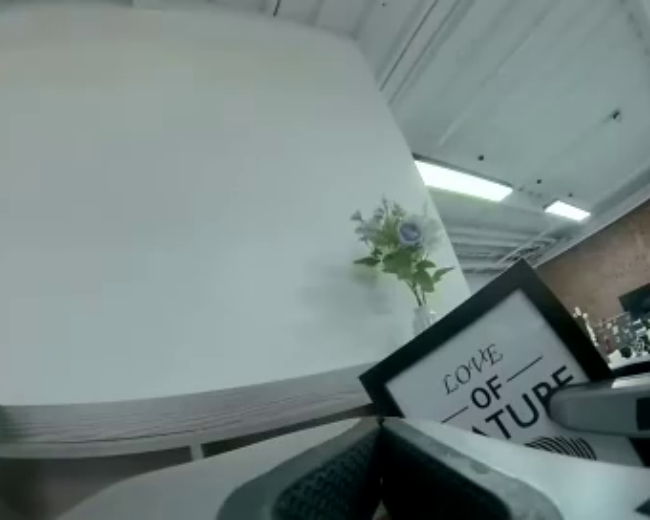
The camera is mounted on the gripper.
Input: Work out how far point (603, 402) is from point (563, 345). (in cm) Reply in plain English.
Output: roughly 4.6 cm
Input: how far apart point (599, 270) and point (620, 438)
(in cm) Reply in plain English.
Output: My estimate is 372.7 cm.
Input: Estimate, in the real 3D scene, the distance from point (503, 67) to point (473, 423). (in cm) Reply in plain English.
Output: My estimate is 134.8 cm.
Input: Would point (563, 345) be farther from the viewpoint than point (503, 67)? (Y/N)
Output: N
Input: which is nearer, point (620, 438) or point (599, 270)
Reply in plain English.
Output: Closer: point (620, 438)
